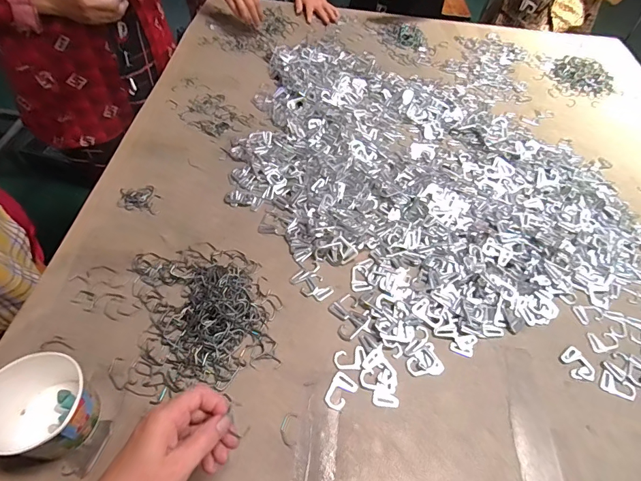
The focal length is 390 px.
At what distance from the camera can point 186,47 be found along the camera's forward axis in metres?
0.978

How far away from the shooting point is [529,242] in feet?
1.988

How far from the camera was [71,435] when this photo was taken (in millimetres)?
393

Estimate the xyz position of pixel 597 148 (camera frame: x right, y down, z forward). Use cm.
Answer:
(59.8, -19.9, 83.0)

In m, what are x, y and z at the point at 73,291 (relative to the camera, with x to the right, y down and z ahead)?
(-0.331, 0.068, 0.536)

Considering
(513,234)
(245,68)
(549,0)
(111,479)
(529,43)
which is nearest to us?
(111,479)

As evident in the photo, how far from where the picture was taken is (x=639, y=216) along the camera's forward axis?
68.9cm

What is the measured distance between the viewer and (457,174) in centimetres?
72.5

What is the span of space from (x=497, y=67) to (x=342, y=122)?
0.526m

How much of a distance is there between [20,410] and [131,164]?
412 millimetres

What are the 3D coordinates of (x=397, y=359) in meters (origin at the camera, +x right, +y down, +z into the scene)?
(0.099, 0.153, 0.502)

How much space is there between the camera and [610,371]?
1.652 feet

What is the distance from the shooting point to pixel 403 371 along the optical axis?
0.491 m

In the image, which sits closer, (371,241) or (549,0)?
(371,241)

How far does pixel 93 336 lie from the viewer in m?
0.502

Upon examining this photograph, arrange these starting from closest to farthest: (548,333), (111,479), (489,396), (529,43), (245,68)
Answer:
(111,479) < (489,396) < (548,333) < (245,68) < (529,43)

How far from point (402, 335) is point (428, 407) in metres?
0.091

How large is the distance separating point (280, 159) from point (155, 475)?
1.729ft

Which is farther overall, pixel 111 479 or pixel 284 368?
pixel 284 368

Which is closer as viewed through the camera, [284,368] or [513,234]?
[284,368]

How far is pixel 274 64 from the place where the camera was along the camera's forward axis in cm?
90.9

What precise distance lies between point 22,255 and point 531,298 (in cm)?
78.7

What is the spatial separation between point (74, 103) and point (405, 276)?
0.773 metres
